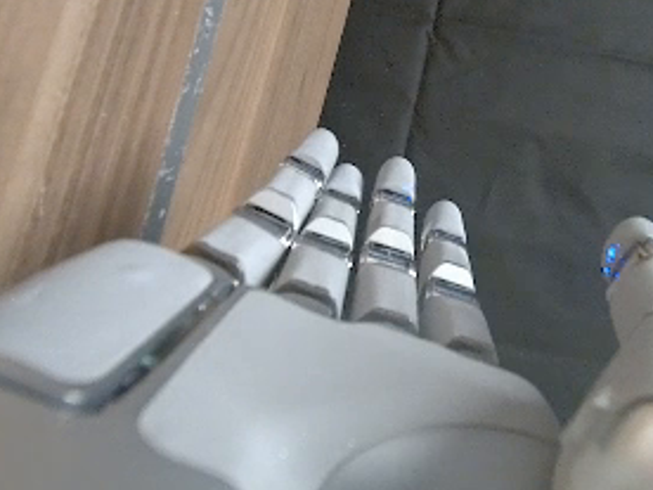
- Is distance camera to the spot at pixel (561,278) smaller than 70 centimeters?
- yes
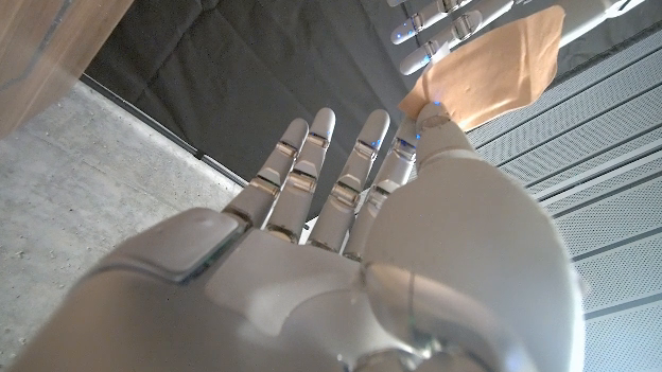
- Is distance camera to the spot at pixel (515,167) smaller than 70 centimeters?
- no
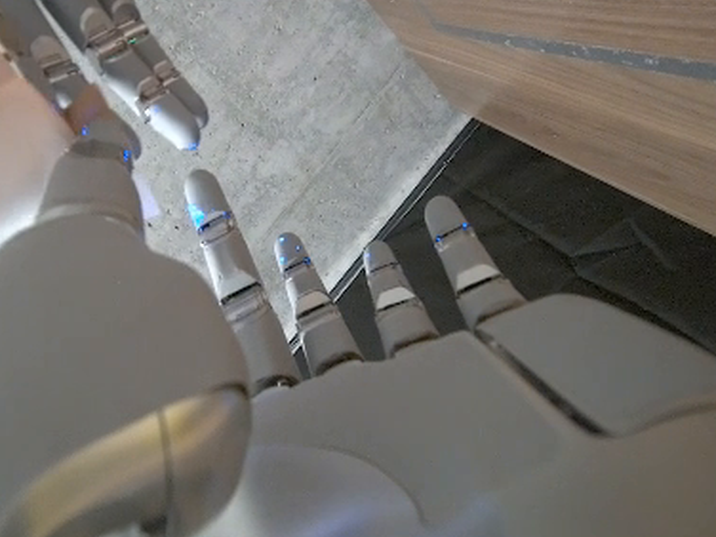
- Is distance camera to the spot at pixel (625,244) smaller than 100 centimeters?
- yes
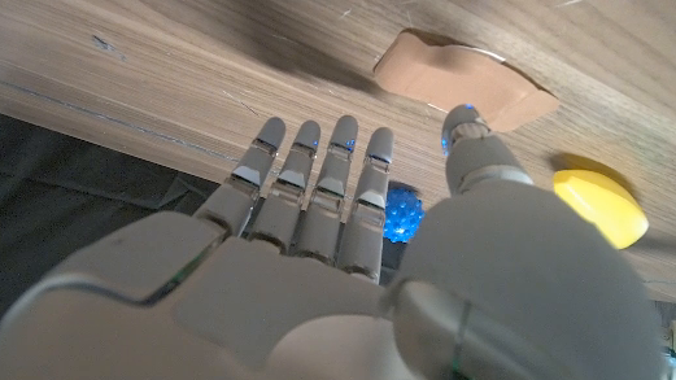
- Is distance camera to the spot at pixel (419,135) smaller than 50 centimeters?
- yes
